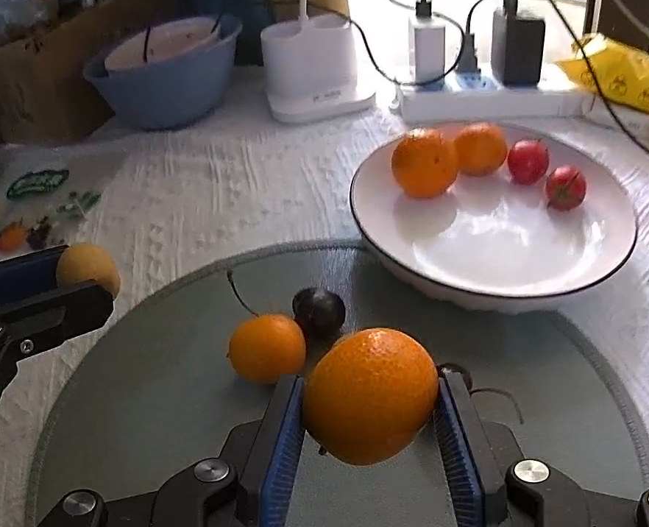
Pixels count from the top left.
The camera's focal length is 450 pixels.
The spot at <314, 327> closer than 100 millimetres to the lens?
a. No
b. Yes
a

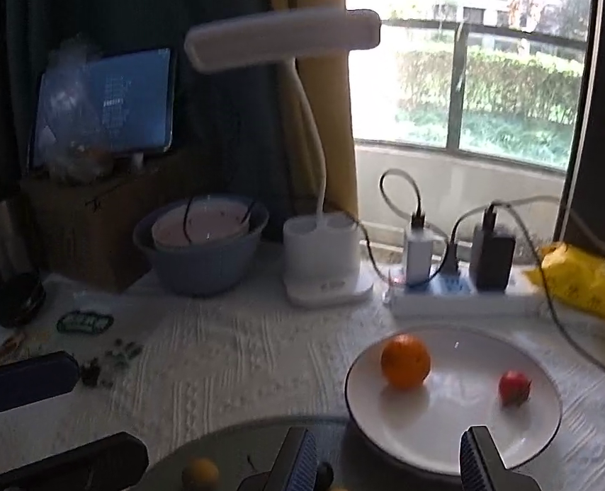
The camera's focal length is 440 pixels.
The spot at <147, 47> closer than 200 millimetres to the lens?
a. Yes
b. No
b

